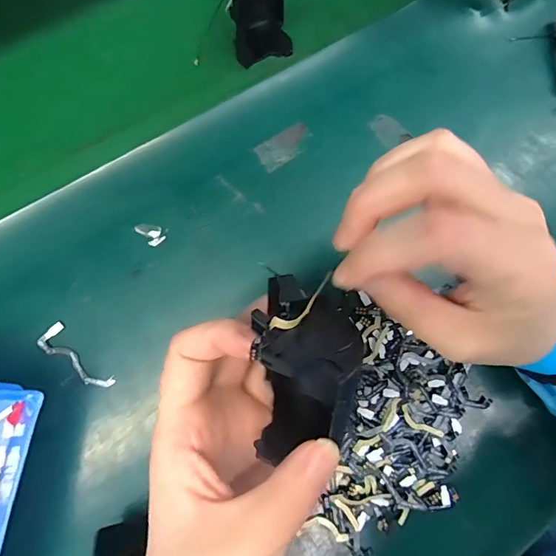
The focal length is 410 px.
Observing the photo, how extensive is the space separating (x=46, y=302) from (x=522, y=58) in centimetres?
40.7

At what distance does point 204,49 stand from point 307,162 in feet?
0.393

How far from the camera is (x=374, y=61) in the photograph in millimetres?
302

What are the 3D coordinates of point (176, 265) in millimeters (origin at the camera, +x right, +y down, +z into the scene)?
(-68, -10, 285)

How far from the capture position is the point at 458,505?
269 mm

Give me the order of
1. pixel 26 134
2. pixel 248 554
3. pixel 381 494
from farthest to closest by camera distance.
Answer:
pixel 26 134
pixel 381 494
pixel 248 554

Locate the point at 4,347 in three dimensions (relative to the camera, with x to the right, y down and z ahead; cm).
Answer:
(-16.8, 4.1, 27.0)

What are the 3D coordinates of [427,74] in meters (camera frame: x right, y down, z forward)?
(0.119, -0.162, 0.308)

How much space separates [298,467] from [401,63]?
0.962 feet

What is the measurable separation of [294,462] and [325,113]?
23.8cm

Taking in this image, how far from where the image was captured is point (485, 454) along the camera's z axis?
275mm

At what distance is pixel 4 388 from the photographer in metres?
0.267

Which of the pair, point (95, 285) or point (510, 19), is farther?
point (510, 19)

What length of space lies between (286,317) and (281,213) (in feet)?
0.483

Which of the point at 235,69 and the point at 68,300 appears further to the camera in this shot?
the point at 235,69

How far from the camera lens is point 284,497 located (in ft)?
0.524

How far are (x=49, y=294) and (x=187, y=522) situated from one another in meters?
0.176

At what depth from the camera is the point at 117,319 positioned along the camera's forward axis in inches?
10.98

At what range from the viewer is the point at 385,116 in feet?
1.002

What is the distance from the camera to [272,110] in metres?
0.297

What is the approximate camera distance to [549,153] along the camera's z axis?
1.000 ft

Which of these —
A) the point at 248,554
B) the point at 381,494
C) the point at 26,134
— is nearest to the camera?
the point at 248,554

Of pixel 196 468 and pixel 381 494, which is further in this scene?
pixel 381 494
